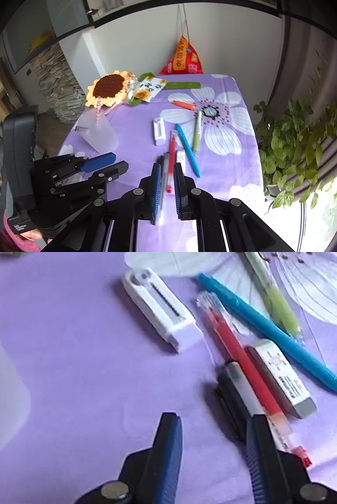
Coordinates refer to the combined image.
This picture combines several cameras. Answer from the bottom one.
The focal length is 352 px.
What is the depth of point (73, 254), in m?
0.278
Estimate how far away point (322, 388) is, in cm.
23.3
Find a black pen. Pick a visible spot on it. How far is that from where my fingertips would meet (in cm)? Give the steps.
Where the fingertips would meet: at (218, 427), depth ≈ 13.1 cm
Black pen: at (232, 398), depth ≈ 21.3 cm
Forward = object depth − fingertip depth = 21.3 − 13.1 = 8.2 cm
Right of the fingertips ≈ 0.8 cm
Down from the fingertips ≈ 0.3 cm
Distance = √(forward² + right² + down²) = √(8.2² + 0.8² + 0.3²) = 8.2 cm
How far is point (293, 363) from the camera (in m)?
0.243
